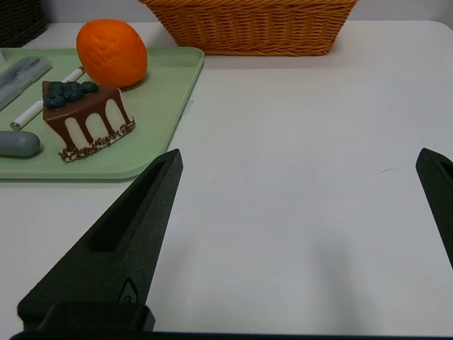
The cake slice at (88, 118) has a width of 2.5 inches.
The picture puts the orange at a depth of 13.0 inches.
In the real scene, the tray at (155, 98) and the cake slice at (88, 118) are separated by 4.1 inches, point to point.
